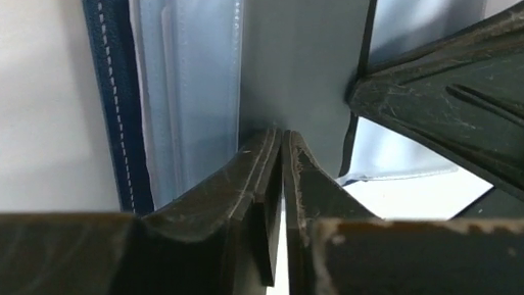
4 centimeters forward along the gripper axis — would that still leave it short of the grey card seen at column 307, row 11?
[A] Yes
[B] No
[B]
